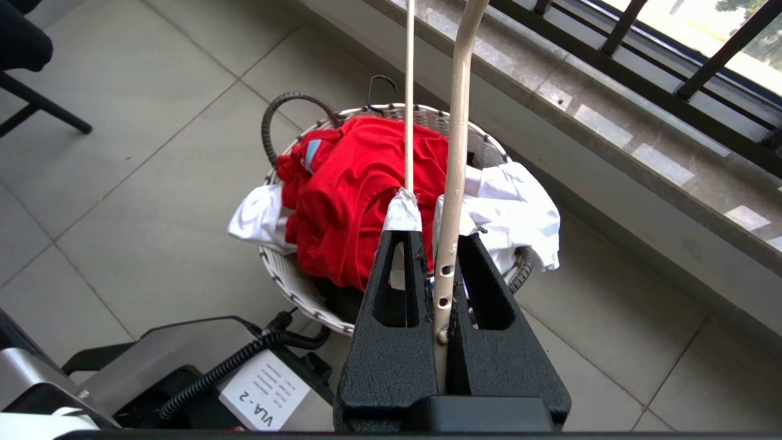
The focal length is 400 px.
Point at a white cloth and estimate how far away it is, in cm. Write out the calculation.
Pixel: (259, 220)
Edges: (259, 244), (280, 184)
Apparent size = √((280 - 259)² + (244 - 184)²) = 64 px
Real size ≈ 8.7 cm
Depth = focal length × real size / apparent size = 400 × 8.7 / 64 = 54.4 cm
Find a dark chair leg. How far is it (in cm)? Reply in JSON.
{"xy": [39, 102], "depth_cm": 89.9}
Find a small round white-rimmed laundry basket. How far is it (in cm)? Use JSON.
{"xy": [297, 286], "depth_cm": 55.3}
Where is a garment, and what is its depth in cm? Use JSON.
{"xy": [338, 196], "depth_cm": 43.5}
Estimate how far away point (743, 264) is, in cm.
60.9
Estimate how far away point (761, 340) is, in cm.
72.4
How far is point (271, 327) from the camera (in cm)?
61.4
